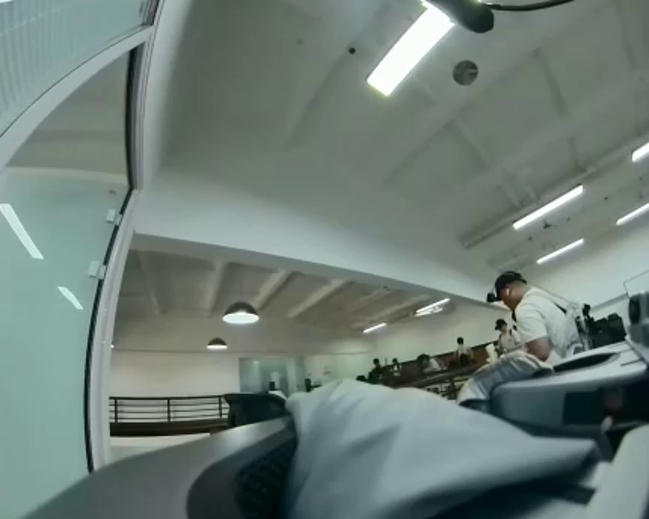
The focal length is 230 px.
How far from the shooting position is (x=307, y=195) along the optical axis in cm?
239.7

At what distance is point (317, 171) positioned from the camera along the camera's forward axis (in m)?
2.696

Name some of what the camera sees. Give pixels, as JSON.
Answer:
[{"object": "cloth", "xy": [429, 468]}]

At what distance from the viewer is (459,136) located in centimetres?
270.7

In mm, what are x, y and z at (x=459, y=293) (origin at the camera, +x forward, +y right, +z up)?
(3458, 2263, -504)

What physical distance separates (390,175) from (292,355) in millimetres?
6227

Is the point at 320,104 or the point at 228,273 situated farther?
the point at 228,273

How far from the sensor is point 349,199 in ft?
9.135

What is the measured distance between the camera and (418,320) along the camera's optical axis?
6747mm

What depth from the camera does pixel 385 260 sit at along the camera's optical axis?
2611 mm

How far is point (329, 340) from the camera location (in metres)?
7.613

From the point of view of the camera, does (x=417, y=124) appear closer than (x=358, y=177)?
Yes

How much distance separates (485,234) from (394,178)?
8.869 feet

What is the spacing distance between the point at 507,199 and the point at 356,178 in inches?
124.25

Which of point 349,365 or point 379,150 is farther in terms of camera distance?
point 349,365

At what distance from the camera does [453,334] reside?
19.745 ft

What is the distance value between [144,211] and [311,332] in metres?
7.035

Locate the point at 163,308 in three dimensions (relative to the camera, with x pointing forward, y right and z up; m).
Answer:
(5.337, -4.393, -1.188)
